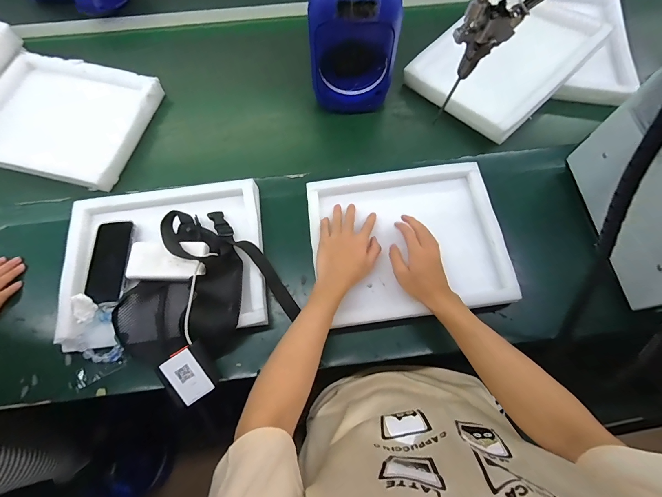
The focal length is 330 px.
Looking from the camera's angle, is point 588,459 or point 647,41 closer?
point 588,459

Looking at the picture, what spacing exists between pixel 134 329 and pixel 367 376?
0.425 meters

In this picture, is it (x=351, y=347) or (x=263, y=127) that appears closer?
(x=351, y=347)

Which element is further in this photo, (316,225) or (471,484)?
(316,225)

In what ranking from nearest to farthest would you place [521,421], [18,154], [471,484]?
[471,484]
[521,421]
[18,154]

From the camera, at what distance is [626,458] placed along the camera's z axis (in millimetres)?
345

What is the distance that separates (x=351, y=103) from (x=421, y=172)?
0.241 metres

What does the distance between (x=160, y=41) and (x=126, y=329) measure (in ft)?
2.189

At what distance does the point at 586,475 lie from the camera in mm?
334

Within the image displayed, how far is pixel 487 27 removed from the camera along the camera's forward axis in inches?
12.10

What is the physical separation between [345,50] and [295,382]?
0.636 meters

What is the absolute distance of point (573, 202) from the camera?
68.6 cm

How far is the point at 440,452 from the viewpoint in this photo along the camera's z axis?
14.88 inches

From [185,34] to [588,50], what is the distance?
2.962 feet

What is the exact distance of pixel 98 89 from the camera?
2.477 ft

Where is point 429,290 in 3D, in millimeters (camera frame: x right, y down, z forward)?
(161, 68, 533)

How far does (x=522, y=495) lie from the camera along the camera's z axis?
0.289 meters

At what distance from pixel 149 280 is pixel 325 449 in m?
0.426

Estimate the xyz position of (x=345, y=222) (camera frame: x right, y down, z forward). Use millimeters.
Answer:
(27, -49, 624)

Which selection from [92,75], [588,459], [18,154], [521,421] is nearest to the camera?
[588,459]

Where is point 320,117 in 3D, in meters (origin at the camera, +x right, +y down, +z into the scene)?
(-0.028, -0.338, 0.845)

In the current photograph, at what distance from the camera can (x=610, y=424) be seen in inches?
47.52

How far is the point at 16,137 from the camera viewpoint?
707 millimetres
